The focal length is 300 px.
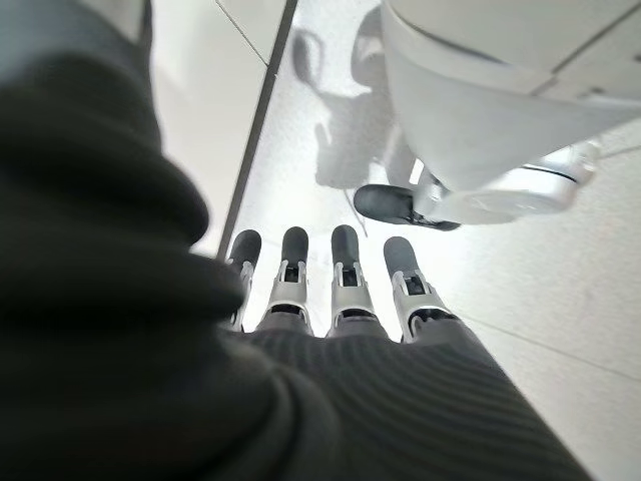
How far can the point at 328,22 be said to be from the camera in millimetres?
487

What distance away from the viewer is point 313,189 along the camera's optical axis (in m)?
0.528

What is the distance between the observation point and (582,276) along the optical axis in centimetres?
41.7

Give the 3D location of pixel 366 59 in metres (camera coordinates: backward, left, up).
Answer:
(-0.479, -0.117, 0.295)

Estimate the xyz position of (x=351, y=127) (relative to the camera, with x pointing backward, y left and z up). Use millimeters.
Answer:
(-497, -96, 192)

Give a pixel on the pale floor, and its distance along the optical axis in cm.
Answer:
(561, 301), 42.9 cm

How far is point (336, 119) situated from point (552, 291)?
16.60 inches

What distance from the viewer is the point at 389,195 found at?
1.521 feet

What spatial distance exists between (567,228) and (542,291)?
0.313 ft

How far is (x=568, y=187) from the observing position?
186 mm

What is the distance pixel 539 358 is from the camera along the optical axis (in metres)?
0.444

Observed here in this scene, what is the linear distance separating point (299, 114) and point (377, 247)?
26.6 centimetres

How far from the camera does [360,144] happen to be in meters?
0.496

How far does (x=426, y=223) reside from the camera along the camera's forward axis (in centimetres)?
46.5

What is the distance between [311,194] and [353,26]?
0.275 m

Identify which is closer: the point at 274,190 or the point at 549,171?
the point at 549,171

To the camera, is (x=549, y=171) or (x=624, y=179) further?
(x=624, y=179)
